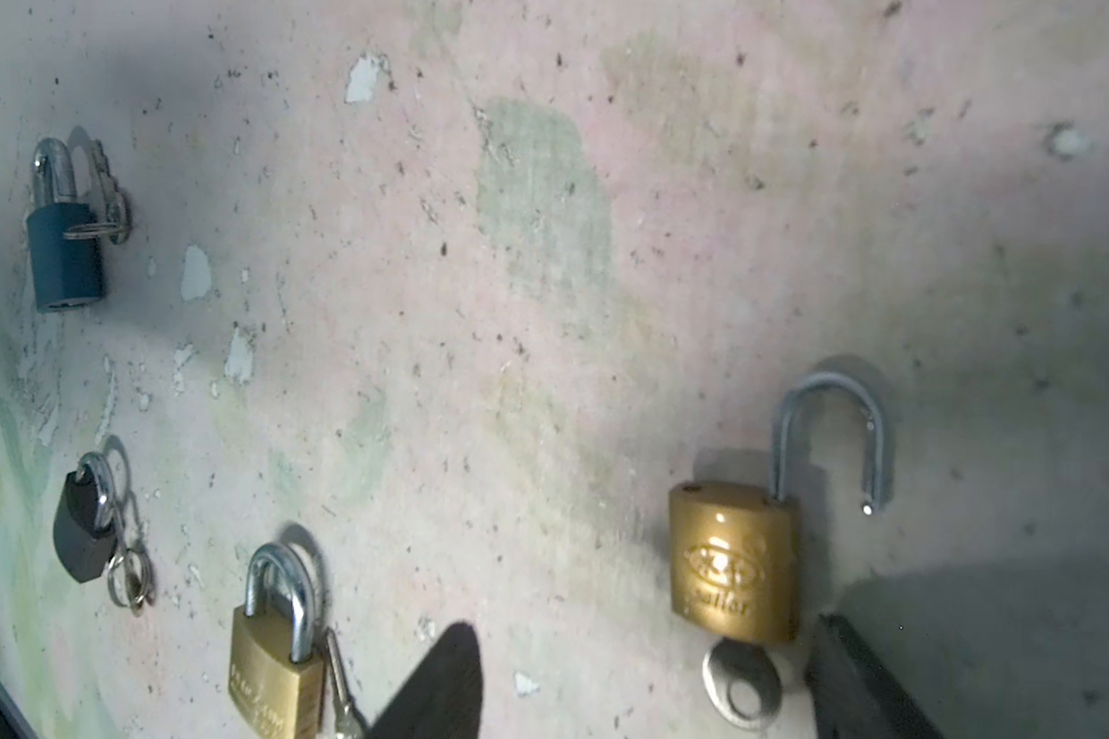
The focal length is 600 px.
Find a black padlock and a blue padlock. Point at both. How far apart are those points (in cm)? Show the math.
Black padlock: pixel (83, 524), depth ≈ 23.3 cm
Blue padlock: pixel (65, 230), depth ≈ 22.7 cm
Offset in the image plane ≈ 10.6 cm
Depth offset = 23.3 − 22.7 = 0.6 cm
Distance = √(offset in the image plane² + depth offset²) = √(10.6² + 0.6²) = 10.6 cm
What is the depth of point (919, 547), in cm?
8.9
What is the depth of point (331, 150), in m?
0.157
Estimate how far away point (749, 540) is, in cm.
9.4
